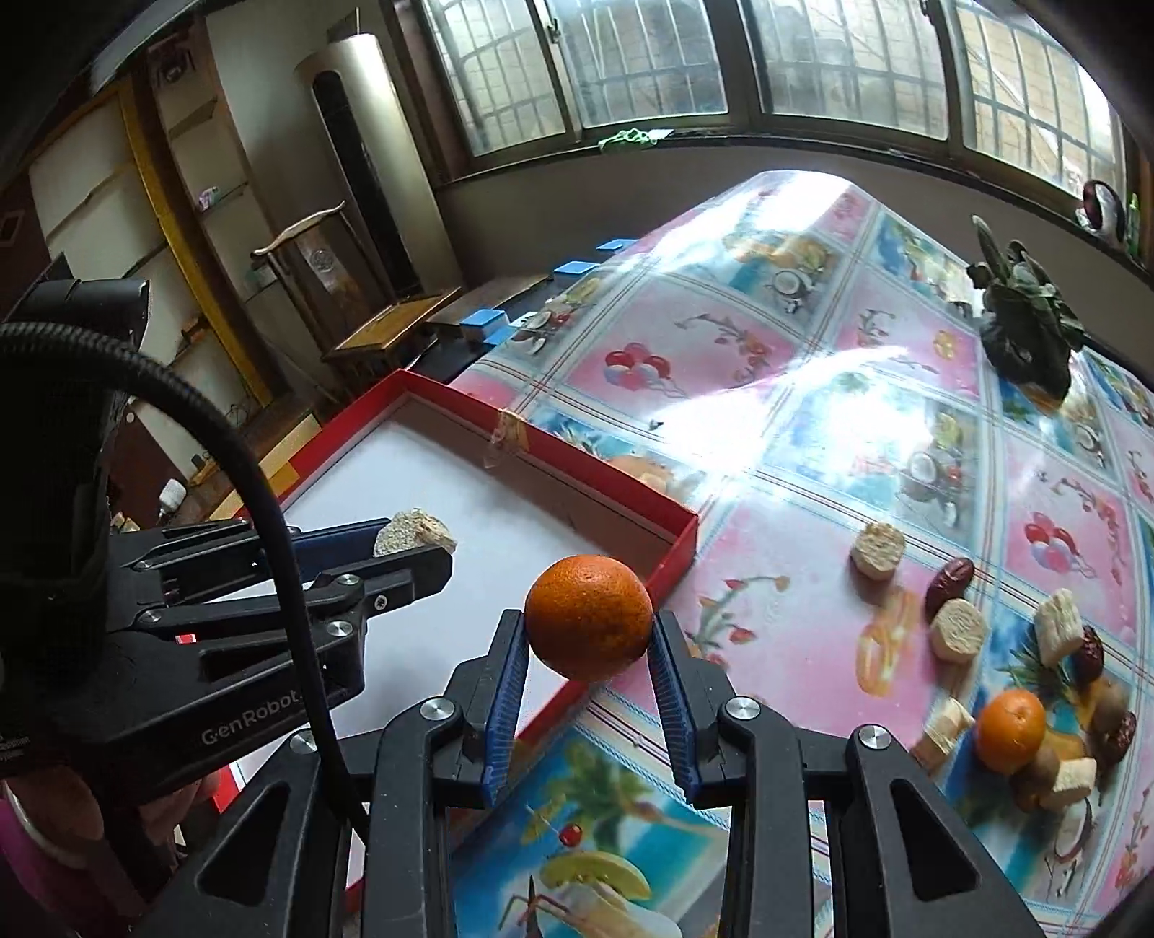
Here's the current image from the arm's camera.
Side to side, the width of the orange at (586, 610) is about 3.3 cm.
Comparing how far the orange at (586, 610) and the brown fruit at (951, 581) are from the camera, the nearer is the orange.
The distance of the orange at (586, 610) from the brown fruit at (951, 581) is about 16.6 cm.
